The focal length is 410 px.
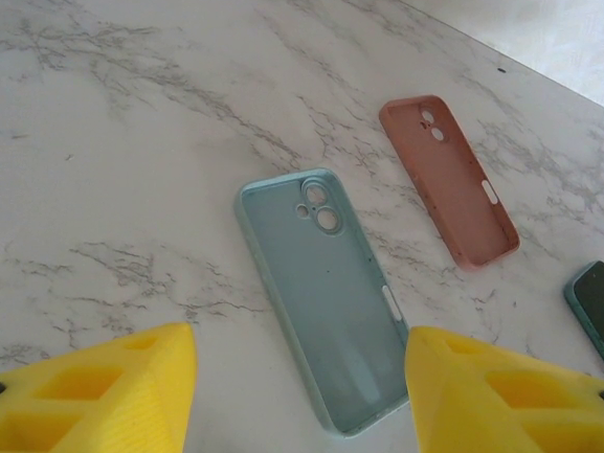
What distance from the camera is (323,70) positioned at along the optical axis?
32.6cm

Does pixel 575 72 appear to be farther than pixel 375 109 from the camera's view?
Yes

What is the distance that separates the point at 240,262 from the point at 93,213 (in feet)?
0.260

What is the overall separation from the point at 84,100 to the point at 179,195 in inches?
2.97

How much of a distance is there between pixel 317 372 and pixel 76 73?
0.711ft

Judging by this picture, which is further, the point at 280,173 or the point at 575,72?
the point at 575,72

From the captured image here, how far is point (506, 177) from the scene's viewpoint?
380 mm

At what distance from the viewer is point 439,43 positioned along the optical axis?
1.394 ft

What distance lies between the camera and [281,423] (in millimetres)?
205

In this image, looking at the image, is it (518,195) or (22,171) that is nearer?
(22,171)

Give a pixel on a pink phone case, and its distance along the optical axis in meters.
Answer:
(447,179), 0.335 meters

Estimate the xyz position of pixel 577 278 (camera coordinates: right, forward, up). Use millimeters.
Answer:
(236, 352, -45)

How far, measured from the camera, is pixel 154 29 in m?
0.267

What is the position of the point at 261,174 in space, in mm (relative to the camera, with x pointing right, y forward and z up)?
(-26, 259, 33)

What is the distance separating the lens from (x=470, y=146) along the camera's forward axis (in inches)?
13.85

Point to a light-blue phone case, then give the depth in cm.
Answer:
[326,294], 24.4 cm

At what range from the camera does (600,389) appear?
64 mm

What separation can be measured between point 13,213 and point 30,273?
1.21 inches

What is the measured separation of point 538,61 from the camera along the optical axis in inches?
19.37
